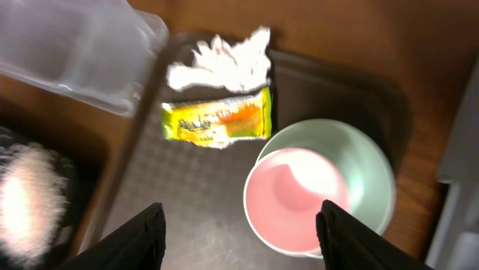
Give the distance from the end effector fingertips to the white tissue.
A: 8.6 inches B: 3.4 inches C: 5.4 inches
A
